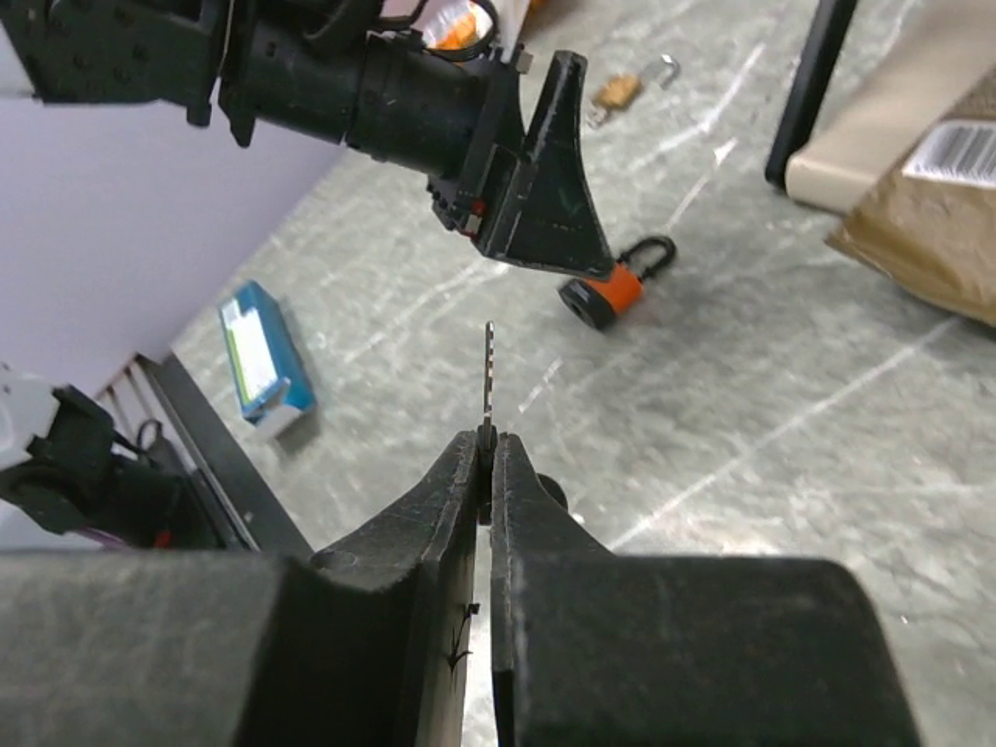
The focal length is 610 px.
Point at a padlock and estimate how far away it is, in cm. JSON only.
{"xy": [596, 302], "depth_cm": 40.4}
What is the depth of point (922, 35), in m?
0.382
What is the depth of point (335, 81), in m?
0.272
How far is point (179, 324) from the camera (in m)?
0.770
